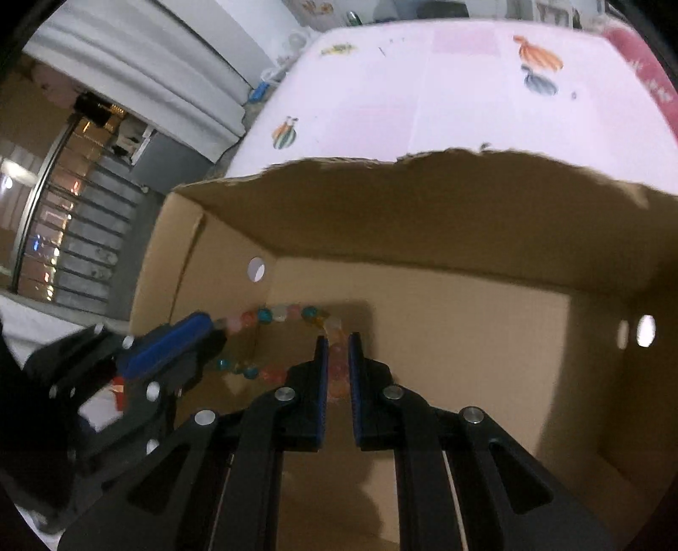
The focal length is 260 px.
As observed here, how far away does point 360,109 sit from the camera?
23.4 centimetres

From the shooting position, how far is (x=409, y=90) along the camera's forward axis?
0.215m

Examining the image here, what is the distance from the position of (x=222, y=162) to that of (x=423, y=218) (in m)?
1.417

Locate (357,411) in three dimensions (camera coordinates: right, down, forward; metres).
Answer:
(0.007, 0.040, 0.073)

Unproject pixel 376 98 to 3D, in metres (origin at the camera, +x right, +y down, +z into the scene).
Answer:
(0.043, -0.196, 0.229)

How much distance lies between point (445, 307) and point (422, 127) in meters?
0.161

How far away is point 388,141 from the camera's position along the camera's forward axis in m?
0.208

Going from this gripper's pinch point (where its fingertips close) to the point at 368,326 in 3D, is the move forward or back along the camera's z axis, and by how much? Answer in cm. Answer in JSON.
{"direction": "forward", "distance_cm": 4.3}

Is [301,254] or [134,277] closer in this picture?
[301,254]

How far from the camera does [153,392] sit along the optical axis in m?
0.086

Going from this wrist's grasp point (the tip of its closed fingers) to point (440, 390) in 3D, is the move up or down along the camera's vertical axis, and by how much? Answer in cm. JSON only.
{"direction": "down", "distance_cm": 3.1}

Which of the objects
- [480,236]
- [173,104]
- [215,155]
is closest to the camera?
[480,236]

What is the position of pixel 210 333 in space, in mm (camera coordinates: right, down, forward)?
(-62, 26, 117)

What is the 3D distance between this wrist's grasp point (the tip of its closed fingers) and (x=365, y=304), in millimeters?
56

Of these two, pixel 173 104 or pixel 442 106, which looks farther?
pixel 173 104

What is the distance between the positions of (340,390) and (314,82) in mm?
365

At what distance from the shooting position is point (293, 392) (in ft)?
0.254

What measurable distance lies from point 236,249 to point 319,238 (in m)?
0.068

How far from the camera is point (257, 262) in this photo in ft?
0.671

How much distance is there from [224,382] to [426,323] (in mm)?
156

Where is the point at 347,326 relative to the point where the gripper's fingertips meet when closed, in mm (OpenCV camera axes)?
(7, -5, 50)

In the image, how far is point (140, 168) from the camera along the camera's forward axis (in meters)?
0.950

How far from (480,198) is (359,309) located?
11.8cm

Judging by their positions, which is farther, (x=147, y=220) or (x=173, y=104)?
(x=147, y=220)

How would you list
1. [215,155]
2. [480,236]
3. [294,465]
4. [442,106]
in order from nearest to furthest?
1. [480,236]
2. [294,465]
3. [442,106]
4. [215,155]

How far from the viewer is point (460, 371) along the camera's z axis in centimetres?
13.9

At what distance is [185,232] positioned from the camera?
0.140 metres
